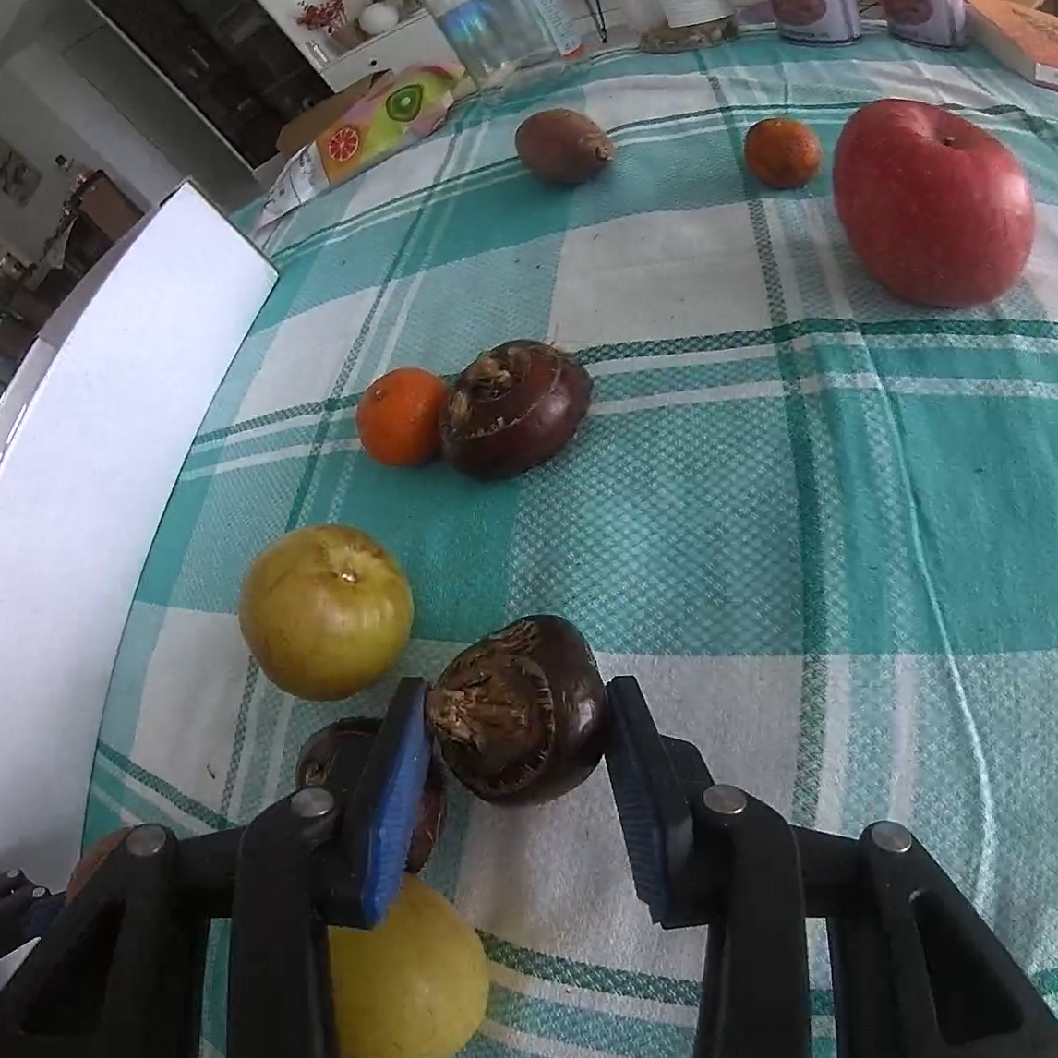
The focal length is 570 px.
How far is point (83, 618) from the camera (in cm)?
22.2
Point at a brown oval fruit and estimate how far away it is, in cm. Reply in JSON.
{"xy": [559, 144], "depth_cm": 20.8}
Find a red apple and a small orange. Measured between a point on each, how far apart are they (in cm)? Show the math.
Red apple: at (933, 207), depth ≈ 9.8 cm
Small orange: at (401, 406), depth ≈ 17.5 cm
Gap in the image plane ≈ 15.2 cm
Depth gap = 17.5 − 9.8 = 7.7 cm
Straight-line distance = √(gap in the image plane² + depth gap²) = √(15.2² + 7.7²) = 17.0 cm
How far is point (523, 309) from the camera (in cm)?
20.3
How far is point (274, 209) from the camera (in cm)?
39.0
